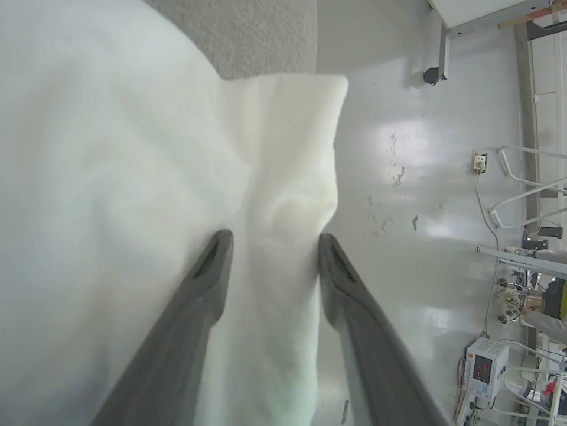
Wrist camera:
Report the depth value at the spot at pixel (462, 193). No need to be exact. 1.5 m
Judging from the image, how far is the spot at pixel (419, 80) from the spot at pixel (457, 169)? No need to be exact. 0.5 m
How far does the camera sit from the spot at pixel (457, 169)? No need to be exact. 1.4 m
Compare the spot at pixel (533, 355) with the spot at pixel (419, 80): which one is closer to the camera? the spot at pixel (419, 80)
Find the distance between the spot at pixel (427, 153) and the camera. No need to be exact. 1.2 m
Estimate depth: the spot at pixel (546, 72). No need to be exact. 2.3 m
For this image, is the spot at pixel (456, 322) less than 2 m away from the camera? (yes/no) yes
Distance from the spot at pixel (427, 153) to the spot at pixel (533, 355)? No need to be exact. 2.8 m
